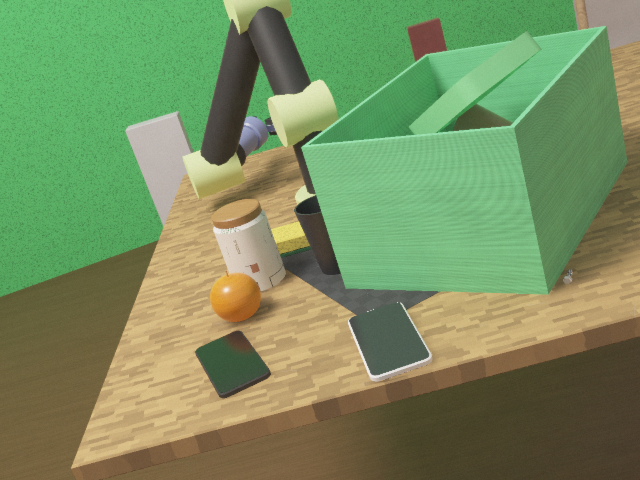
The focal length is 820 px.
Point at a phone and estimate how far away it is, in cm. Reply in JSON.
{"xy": [389, 342], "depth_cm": 99.8}
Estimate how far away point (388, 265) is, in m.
1.12
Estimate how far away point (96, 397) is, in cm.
273.0
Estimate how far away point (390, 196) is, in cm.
106.0
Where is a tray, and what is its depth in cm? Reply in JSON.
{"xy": [476, 85], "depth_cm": 109.1}
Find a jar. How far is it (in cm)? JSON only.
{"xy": [248, 242], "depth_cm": 121.3}
